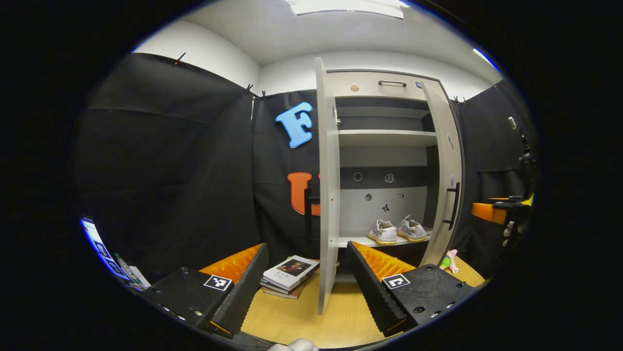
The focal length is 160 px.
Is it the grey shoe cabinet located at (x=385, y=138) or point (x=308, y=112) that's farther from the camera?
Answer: point (x=308, y=112)
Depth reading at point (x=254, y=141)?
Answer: approx. 39.9in
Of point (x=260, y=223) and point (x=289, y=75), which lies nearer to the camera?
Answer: point (x=260, y=223)
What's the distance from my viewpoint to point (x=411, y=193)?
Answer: approx. 26.0in
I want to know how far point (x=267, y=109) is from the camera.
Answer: approx. 39.7in
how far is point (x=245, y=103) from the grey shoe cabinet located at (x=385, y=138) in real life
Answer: approx. 36.8in
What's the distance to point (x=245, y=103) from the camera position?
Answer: approx. 35.6in
